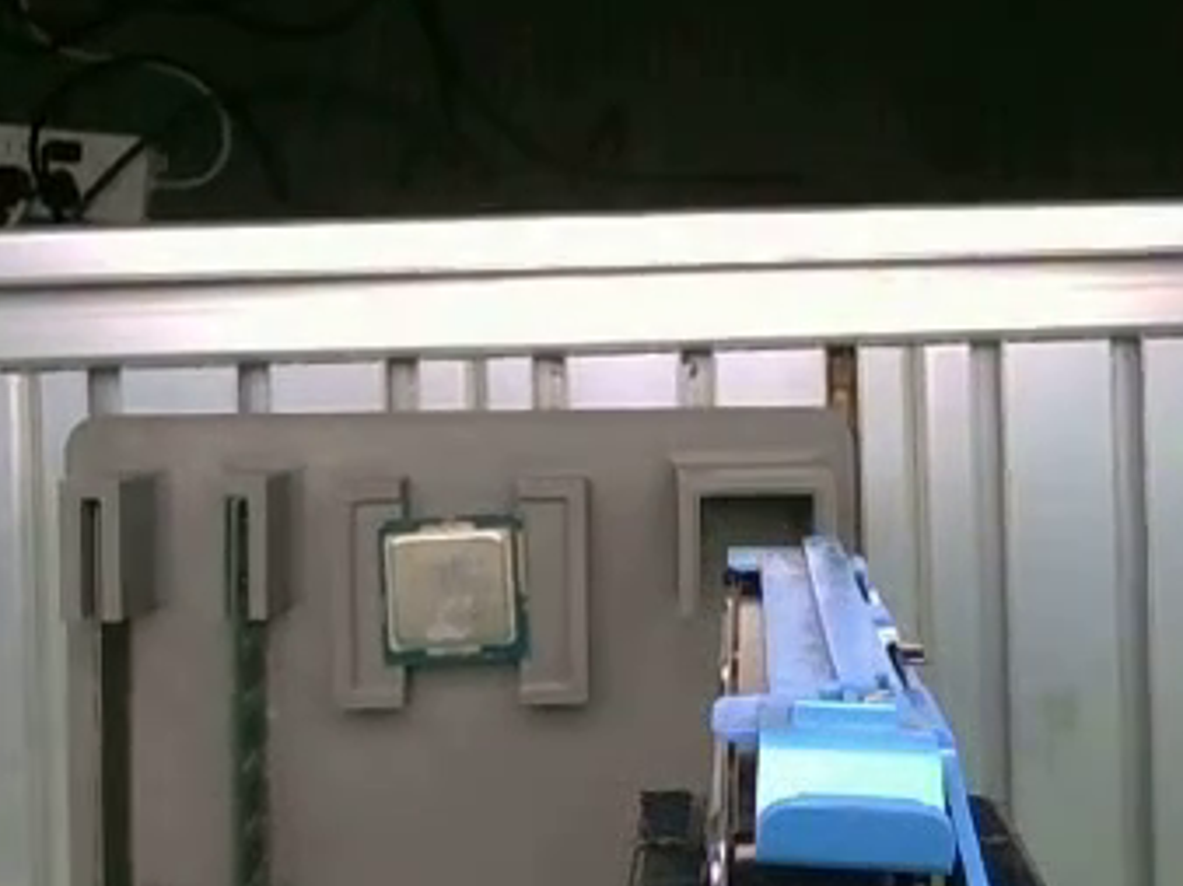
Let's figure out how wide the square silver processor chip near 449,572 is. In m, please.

0.034 m

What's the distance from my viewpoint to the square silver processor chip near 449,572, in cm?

35.4 cm

